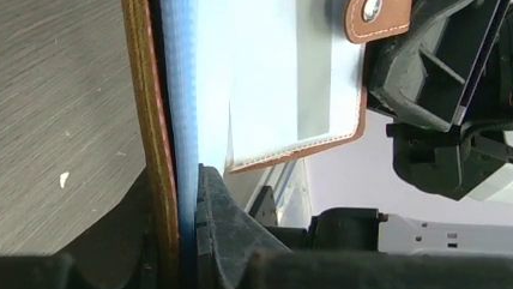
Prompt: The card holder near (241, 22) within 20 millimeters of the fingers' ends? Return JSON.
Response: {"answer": false}

